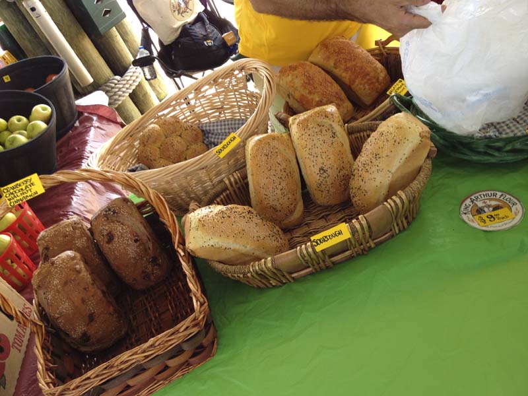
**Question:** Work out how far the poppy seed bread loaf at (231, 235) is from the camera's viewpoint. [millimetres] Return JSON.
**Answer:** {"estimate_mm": 984}

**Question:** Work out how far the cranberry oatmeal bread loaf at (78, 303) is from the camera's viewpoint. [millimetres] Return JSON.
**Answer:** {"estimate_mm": 989}

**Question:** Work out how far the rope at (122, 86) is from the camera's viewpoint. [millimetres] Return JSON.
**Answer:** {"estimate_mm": 2423}

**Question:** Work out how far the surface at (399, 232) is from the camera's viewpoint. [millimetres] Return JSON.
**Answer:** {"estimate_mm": 1009}

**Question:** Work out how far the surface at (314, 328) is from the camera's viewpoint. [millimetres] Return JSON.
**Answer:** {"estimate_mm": 946}

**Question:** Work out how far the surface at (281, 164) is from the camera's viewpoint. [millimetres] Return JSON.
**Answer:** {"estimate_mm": 1105}

